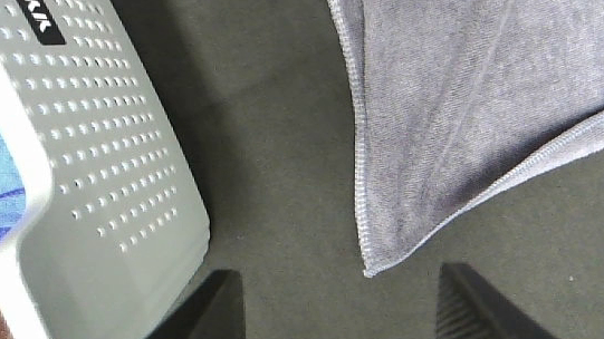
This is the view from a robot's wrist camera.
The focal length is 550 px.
Operator: Looking at the image, does the basket located at [103, 143] sit to the right of the end effector?
Options: Yes | No
Robot: No
Operator: If the hand keeps moving straight where it points, how far until the fingertips are level with the basket located at [103, 143]?
Options: 5.1 in | 7.8 in
Robot: 5.1 in
